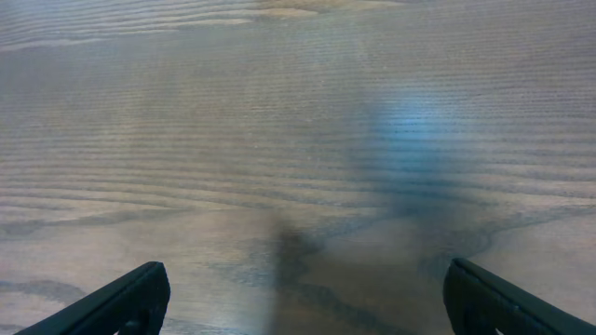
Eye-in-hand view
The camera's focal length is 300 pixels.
Q1. Estimate the distance between the camera and pixel (409, 201). Answer in centimeters.
A1. 17.9 cm

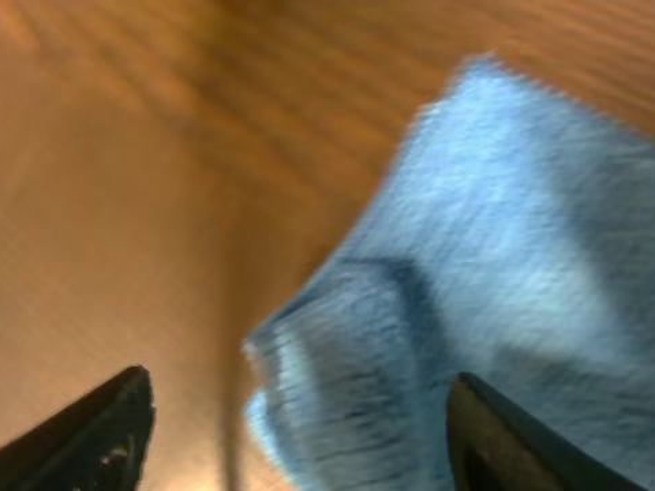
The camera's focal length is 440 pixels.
Q2. Estimate the distance between the camera and pixel (475, 64). Answer in centimeters.
A2. 16.9 cm

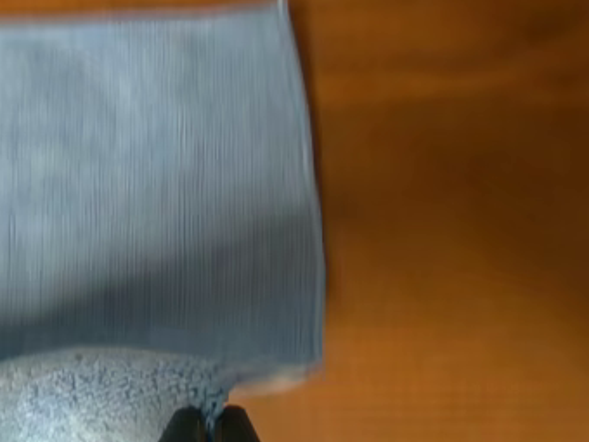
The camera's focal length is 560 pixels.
Q3. Estimate the distance between the camera and pixel (453, 368). Answer in centimeters.
A3. 22.7 cm

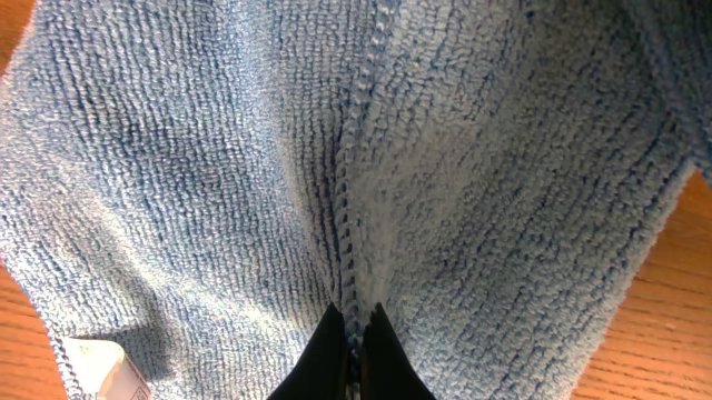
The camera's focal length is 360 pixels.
Q4. Estimate the distance between the camera and pixel (461, 321). Answer in centimeters.
A4. 11.0 cm

